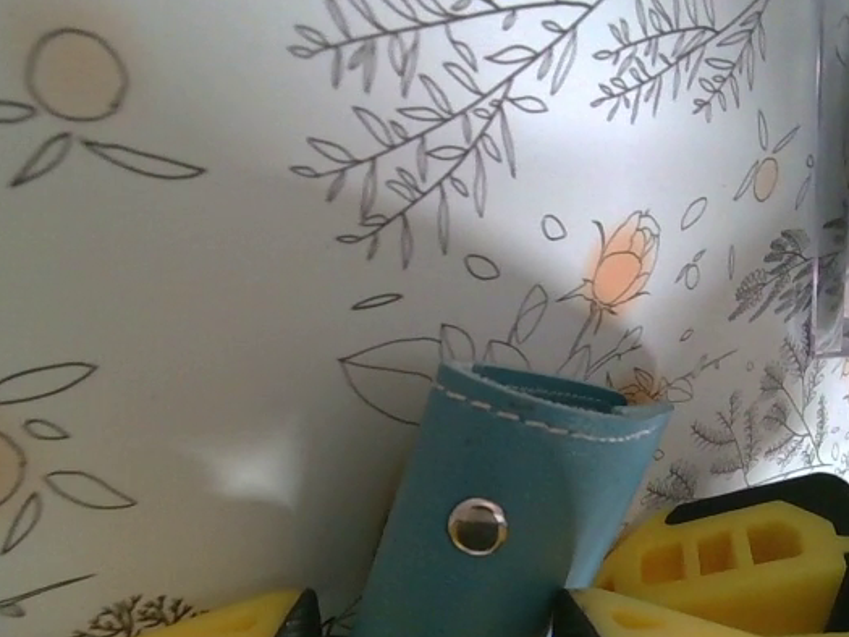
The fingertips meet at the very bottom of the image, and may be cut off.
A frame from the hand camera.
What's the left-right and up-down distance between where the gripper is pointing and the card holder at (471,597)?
right 0.2 in, up 0.3 in
